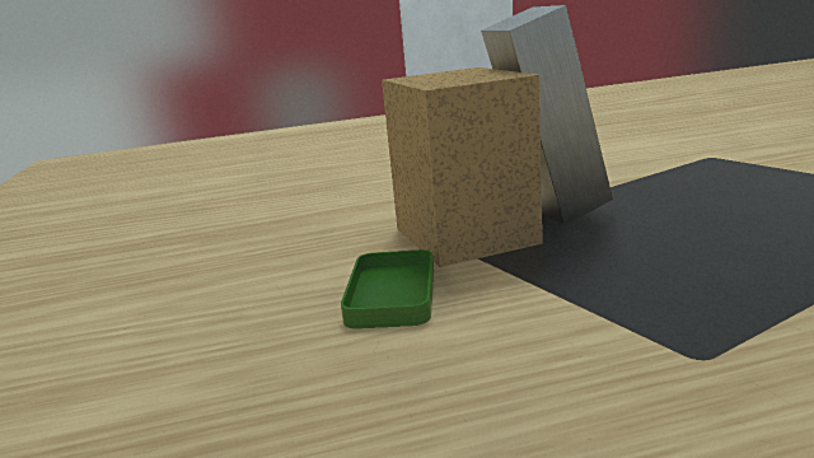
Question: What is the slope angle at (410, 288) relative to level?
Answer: 0 deg

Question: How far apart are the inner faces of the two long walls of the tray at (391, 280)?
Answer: 5 centimeters

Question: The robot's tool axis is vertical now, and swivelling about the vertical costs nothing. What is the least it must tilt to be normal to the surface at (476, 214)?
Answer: 90 deg

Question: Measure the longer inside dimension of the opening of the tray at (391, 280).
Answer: 8 centimeters

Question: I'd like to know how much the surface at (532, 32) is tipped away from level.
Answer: 90 deg

